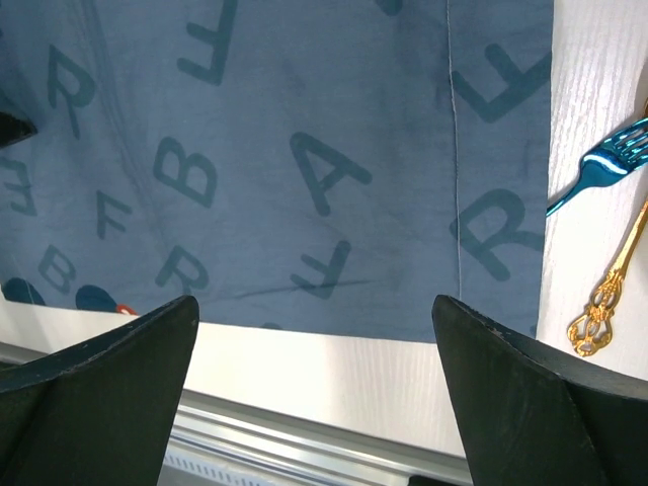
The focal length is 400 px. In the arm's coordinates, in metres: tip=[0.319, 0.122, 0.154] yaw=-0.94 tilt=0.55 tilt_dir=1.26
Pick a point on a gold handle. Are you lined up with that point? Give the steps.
Gold handle: pixel (590, 331)
Spot straight below the gripper: (386, 196)
Gap right in the picture ≈ 0.145 m
Gap up in the picture ≈ -0.078 m
Picture right, in the arm's axes = (cos(yaw), sin(yaw)) = (cos(-0.94), sin(-0.94)) = (0.590, -0.808)
Picture up, in the arm's axes = (-sin(yaw), cos(yaw)) = (0.808, 0.590)
Move = gap right × picture right + gap up × picture up = 0.145 × (0.590, -0.808) + (-0.078) × (0.808, 0.590) = (0.023, -0.163) m
New position = tip + move = (0.319, 0.122) + (0.023, -0.163) = (0.342, -0.041) m
Length of the move = √(0.023² + (-0.163)²) = 0.165 m
Lined up (within 0.02 m)? 0.165 ≥ 0.02, so no
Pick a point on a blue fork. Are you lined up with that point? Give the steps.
Blue fork: pixel (622, 152)
Spot straight below the gripper: (386, 196)
Gap right in the picture ≈ 0.127 m
Gap up in the picture ≈ 0.040 m
Picture right, in the arm's axes = (cos(yaw), sin(yaw)) = (cos(-0.94), sin(-0.94)) = (0.590, -0.808)
Picture up, in the arm's axes = (-sin(yaw), cos(yaw)) = (0.808, 0.590)
Move = gap right × picture right + gap up × picture up = 0.127 × (0.590, -0.808) + 0.040 × (0.808, 0.590) = (0.107, -0.079) m
New position = tip + move = (0.319, 0.122) + (0.107, -0.079) = (0.426, 0.043) m
Length of the move = √(0.107² + (-0.079)²) = 0.133 m
Lined up (within 0.02 m)? 0.133 ≥ 0.02, so no
